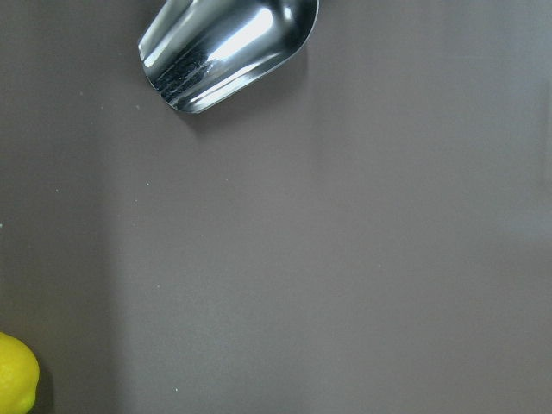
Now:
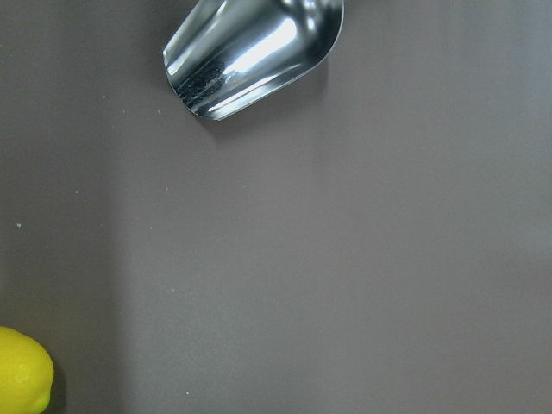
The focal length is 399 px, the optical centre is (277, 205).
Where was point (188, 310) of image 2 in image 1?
[174, 307]
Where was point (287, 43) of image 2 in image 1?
[266, 31]
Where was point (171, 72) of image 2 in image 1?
[148, 65]
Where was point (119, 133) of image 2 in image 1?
[98, 129]
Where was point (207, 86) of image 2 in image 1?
[185, 80]
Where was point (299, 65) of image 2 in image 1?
[279, 53]
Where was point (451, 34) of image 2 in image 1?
[433, 20]
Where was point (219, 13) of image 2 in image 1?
[195, 3]
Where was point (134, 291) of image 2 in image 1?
[119, 289]
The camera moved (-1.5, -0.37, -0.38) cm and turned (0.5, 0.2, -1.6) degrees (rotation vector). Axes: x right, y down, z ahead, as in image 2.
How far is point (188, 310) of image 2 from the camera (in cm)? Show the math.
Same point in image 1: (174, 307)
Lens distortion: small
Without the rotation = (174, 307) rotated by (-0.5, -0.2, 1.6) degrees = (169, 308)
Parallax in x = 169 - 188 = -19 px
Pixels from centre = 169 - 277 = -108 px
Depth = (focal length × move right - pixels from centre × move ahead) / parallax = (399 × (-1.5) - (-108) × (-0.38)) / (-19) = (-598.5 - 41.04) / (-19) = -639.54 / (-19) = 33.7 cm
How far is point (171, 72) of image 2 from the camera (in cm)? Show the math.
Same point in image 1: (148, 65)
Lens distortion: small
Without the rotation = (148, 65) rotated by (-0.5, -0.2, 1.6) degrees = (151, 65)
Parallax in x = 151 - 171 = -20 px
Pixels from centre = 151 - 277 = -126 px
Depth = (focal length × move right - pixels from centre × move ahead) / parallax = (399 × (-1.5) - (-126) × (-0.38)) / (-20) = (-598.5 - 47.88) / (-20) = -646.38 / (-20) = 32.3 cm
